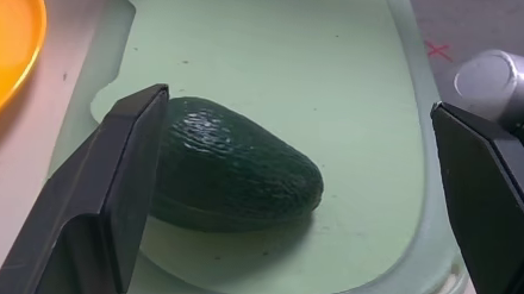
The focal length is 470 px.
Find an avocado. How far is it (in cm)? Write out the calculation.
Location: (230, 177)
Endpoints: (230, 231), (250, 120)
Size in pixels = sqrt((250 - 230)**2 + (231 - 120)**2) = 113 px
Physical size ~ 4.7 cm
Distance = focal length * physical size / size in pixels = 470 * 4.7 / 113 = 19.5 cm
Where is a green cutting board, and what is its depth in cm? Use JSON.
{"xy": [275, 18], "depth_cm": 32.2}
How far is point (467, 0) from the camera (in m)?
1.771
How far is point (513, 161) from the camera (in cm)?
9.3
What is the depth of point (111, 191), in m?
0.083
